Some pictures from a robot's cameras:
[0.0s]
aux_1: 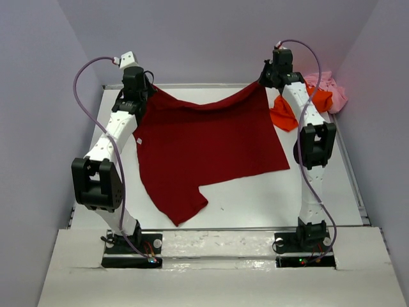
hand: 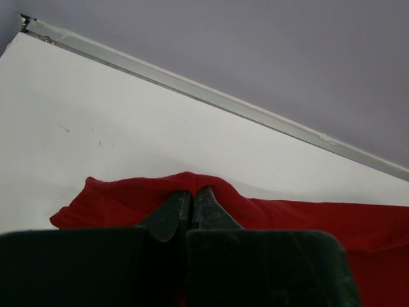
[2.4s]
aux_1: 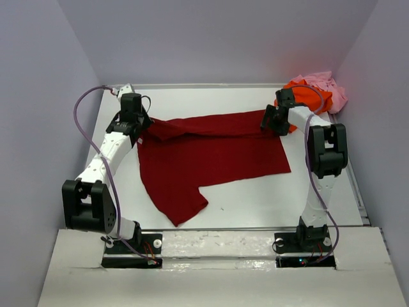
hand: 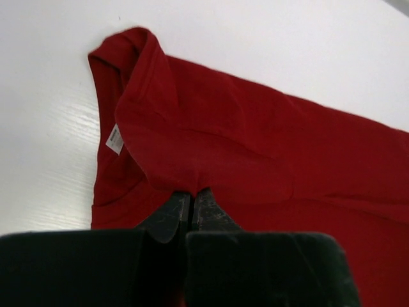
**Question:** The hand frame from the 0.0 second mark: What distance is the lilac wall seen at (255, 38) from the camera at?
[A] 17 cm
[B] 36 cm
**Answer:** B

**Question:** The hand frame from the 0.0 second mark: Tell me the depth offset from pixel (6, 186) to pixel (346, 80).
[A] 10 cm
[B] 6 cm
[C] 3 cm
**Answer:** B

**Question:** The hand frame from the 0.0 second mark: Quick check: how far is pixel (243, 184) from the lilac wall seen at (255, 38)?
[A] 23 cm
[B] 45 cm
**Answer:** A

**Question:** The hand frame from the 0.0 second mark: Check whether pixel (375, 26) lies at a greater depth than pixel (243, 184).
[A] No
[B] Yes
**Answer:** A

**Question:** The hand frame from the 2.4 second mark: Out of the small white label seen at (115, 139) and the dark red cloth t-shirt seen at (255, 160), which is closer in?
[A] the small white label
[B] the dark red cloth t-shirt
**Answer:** A

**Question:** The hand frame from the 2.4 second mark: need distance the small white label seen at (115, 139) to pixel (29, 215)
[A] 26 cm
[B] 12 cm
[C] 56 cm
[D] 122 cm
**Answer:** B

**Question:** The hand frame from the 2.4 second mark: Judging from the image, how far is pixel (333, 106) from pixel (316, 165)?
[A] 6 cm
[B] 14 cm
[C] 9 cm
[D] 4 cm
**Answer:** C

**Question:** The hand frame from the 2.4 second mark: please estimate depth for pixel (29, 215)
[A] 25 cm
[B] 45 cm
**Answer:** A

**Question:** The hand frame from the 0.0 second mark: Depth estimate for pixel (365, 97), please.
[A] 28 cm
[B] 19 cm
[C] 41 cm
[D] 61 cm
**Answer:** C

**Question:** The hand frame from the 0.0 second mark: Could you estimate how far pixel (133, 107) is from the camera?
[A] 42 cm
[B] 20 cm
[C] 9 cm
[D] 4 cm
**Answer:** A

